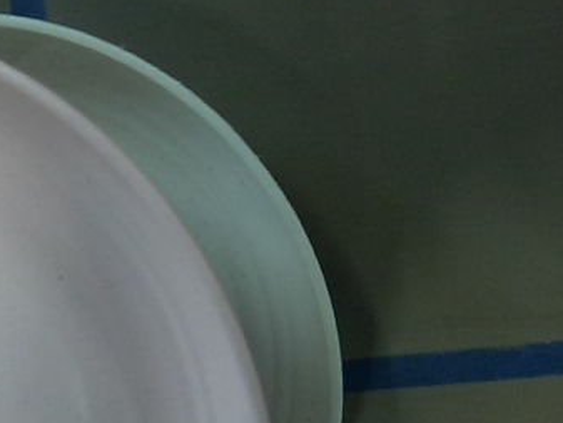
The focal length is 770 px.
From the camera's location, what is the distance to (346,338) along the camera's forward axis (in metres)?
0.227

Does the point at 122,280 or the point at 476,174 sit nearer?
the point at 122,280

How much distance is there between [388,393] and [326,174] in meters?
0.066

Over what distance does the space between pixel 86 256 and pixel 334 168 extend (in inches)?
2.99

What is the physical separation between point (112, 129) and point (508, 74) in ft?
0.350

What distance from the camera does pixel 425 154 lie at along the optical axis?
0.717ft

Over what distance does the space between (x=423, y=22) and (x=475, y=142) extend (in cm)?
3.5

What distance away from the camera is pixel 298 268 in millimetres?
203

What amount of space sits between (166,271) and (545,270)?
109 mm

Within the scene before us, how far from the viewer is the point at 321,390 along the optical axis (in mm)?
208

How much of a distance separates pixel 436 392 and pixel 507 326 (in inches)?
1.07

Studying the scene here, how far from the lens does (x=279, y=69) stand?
21.7 cm

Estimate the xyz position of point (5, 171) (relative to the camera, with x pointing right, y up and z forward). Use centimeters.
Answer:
(-6.6, 1.0, 18.0)

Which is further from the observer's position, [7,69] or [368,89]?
[368,89]

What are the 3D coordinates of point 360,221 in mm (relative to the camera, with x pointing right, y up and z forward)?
(22, -3, 222)

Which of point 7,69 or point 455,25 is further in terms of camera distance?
point 455,25

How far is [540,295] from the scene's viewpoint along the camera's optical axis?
0.729 ft

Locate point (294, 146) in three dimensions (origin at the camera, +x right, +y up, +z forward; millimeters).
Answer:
(4, 18, 219)

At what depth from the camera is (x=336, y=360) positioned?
8.03 inches

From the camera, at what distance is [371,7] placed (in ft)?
0.702

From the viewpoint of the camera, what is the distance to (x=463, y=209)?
0.722 feet
